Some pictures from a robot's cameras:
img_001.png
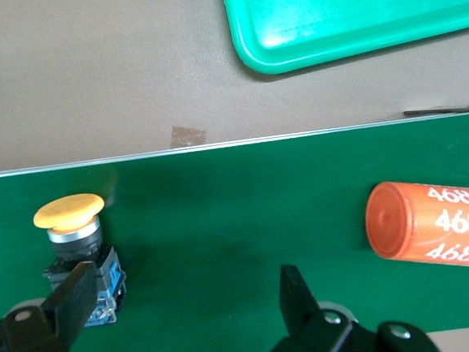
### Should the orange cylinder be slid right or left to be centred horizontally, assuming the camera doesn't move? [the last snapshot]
Left

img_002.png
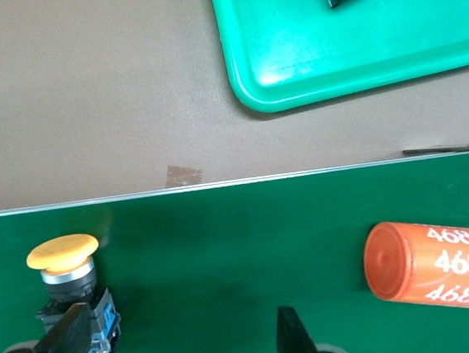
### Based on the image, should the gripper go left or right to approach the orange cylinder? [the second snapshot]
Right

